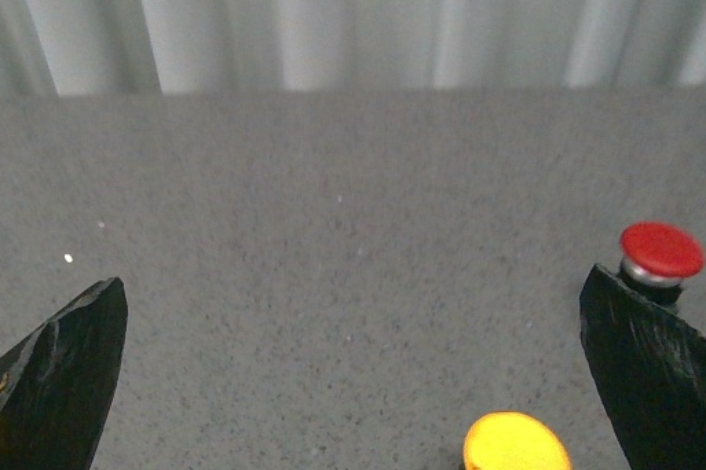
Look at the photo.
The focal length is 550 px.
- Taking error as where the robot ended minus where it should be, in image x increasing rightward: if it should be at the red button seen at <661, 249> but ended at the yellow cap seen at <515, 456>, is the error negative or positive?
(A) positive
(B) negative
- B
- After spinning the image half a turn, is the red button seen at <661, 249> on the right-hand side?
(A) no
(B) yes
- A
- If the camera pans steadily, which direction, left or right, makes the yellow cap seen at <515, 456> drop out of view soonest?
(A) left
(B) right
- A
